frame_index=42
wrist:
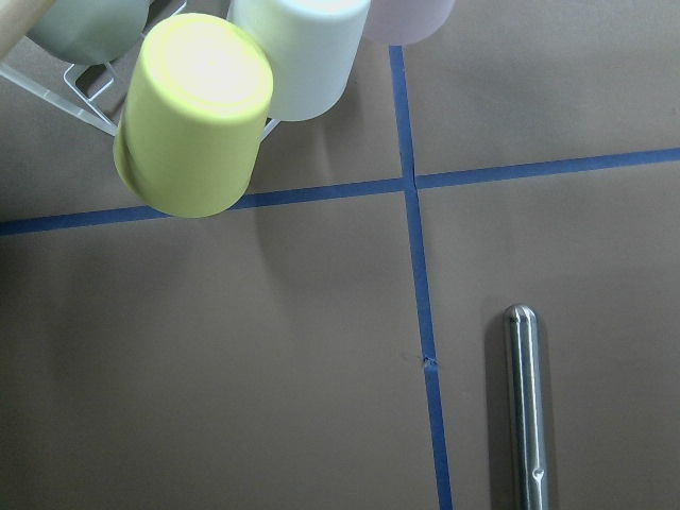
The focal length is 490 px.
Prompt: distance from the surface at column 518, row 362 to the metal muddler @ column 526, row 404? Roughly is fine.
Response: Looks like 3 centimeters.

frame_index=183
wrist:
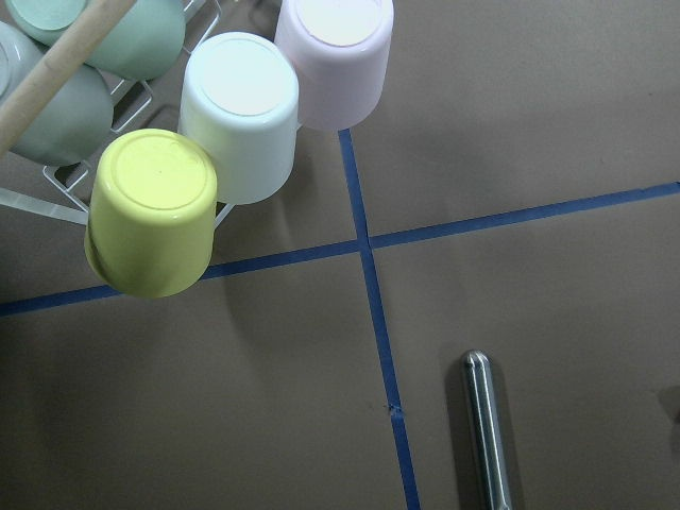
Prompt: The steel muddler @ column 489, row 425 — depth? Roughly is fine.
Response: Somewhere near 37 centimeters.

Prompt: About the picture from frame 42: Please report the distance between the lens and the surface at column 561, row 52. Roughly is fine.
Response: I'd say 37 centimeters.

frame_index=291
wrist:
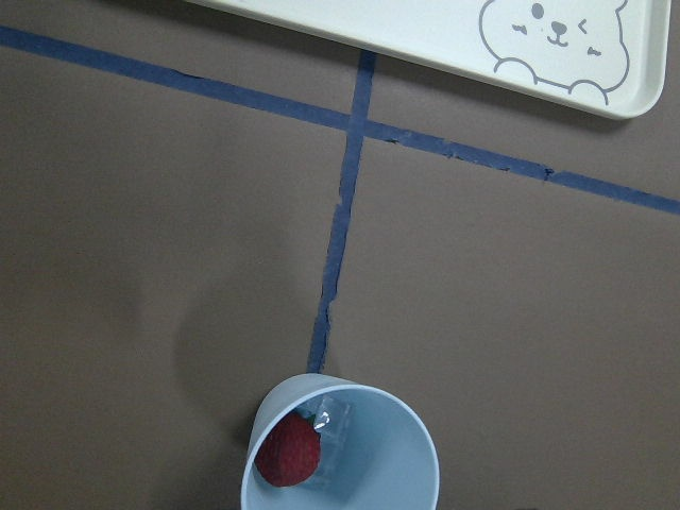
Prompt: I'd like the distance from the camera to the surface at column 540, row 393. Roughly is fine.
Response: The depth is 30 centimeters.

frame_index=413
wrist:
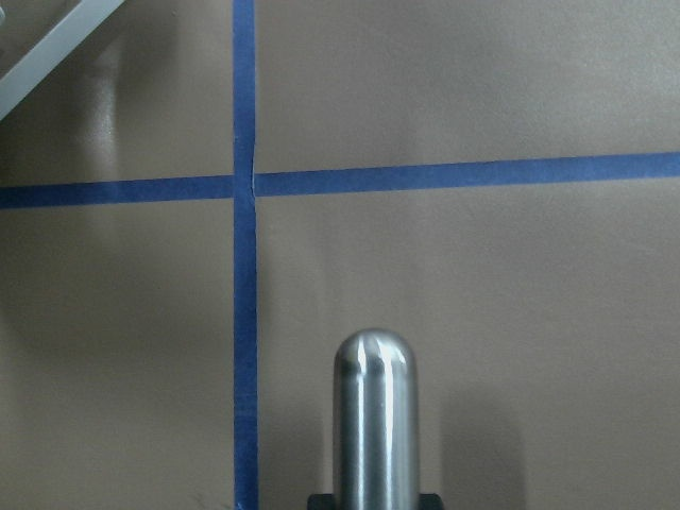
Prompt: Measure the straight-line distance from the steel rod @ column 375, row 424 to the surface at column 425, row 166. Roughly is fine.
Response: About 10 centimeters apart.

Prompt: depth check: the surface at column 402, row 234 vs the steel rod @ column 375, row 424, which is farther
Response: The surface at column 402, row 234 is the more distant one.

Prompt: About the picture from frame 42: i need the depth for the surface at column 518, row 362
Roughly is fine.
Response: The surface at column 518, row 362 sits about 35 centimeters away.

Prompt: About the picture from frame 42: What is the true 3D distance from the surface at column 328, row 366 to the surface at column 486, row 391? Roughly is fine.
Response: About 12 centimeters.

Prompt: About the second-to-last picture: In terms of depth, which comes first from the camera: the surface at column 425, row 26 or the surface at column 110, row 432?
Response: the surface at column 110, row 432

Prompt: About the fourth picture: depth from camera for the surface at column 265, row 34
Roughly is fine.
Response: About 21 centimeters from the camera.

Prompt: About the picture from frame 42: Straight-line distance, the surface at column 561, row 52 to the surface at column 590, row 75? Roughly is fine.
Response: Somewhere around 3 centimeters.

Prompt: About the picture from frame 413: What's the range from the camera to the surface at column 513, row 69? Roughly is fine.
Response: Somewhere near 20 centimeters.

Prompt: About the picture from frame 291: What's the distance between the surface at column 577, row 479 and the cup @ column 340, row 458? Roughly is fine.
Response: Somewhere around 16 centimeters.

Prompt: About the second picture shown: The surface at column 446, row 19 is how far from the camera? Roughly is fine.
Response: 41 centimeters or so.

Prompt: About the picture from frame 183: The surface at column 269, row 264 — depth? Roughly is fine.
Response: That's 39 centimeters.

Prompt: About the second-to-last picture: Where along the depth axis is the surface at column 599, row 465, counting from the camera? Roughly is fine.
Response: Around 31 centimeters.

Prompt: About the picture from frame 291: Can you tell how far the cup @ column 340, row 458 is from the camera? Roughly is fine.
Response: Maybe 26 centimeters.

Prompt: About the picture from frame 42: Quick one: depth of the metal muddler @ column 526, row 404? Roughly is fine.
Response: About 35 centimeters.

